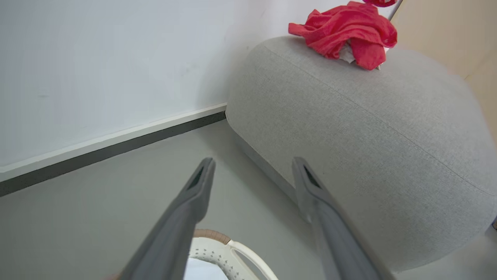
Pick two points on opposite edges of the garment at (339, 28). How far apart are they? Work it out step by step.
Real span ≈ 17.7 cm
Endpoints: (307, 19), (395, 44)
Span in pixels = sqrt((395 - 307)^2 + (44 - 19)^2) = 91 px
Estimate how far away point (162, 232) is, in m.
0.06
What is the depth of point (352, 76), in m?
0.35
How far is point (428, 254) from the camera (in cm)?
29.3
